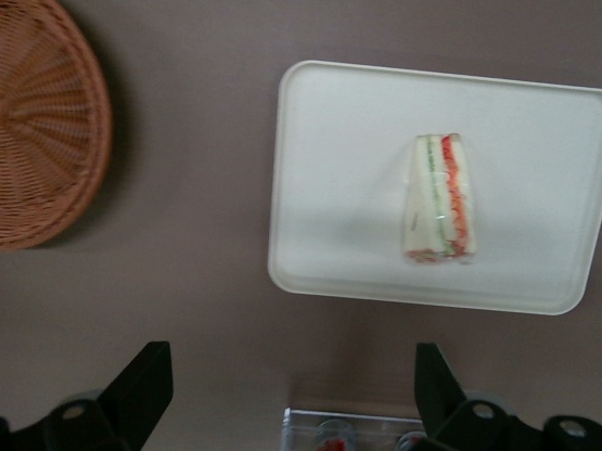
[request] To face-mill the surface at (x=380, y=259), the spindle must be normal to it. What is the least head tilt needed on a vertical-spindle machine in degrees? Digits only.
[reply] 1
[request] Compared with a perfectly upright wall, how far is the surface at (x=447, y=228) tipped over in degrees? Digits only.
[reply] 67
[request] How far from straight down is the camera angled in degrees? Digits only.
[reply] 15
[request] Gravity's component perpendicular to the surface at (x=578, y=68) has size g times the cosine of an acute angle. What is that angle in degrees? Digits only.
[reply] 0
